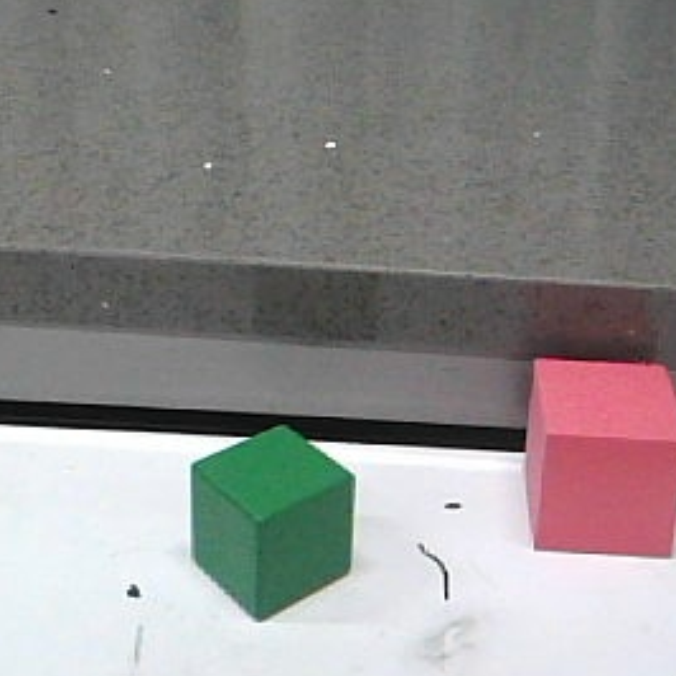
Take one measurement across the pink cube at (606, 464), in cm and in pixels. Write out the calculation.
Real span ~ 8.1 cm
Edge pixels: (602, 553), (612, 365)
Apparent span = sqrt((612 - 602)**2 + (553 - 365)**2) = 188 px
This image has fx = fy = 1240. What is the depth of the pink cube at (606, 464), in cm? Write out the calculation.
Distance = focal length * real span / apparent span = 1240 * 8.1 / 188 = 53.4 cm
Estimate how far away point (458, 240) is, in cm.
59.7
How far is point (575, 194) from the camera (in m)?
0.656
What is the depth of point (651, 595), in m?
0.513
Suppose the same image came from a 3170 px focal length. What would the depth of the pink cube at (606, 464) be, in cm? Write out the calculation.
Distance = focal length * real span / apparent span = 3170 * 8.1 / 188 = 136.6 cm
